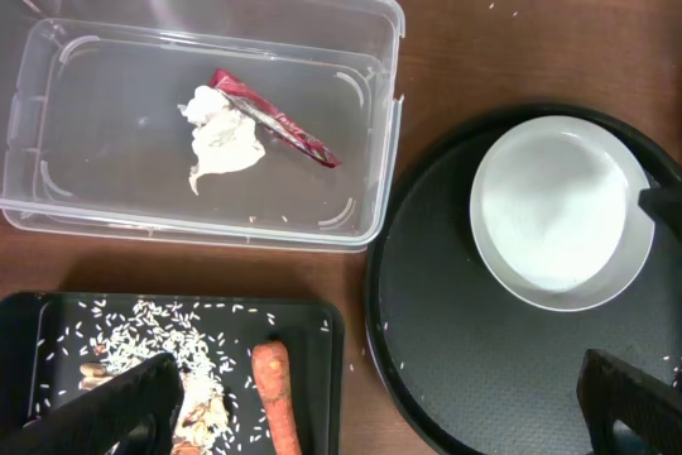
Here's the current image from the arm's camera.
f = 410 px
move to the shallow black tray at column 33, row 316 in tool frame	29.1 centimeters to the left / 14.3 centimeters down / 19.9 centimeters forward
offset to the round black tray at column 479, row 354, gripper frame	9.1 centimeters to the right / 20.6 centimeters down / 22.5 centimeters forward
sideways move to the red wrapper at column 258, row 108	10.8 centimeters to the left
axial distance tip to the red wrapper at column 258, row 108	29.1 centimeters
